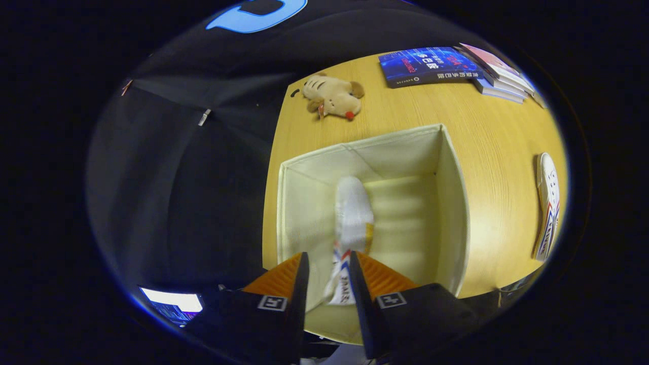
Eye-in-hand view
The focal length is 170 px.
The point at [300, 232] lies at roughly 0.228 m from the camera.
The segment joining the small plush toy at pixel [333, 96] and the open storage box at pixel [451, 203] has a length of 0.359 m.
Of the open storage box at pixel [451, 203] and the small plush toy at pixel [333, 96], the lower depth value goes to the open storage box.
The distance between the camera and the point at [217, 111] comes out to 0.663 m.
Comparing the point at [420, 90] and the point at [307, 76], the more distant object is the point at [307, 76].
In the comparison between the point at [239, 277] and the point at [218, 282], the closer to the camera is the point at [218, 282].
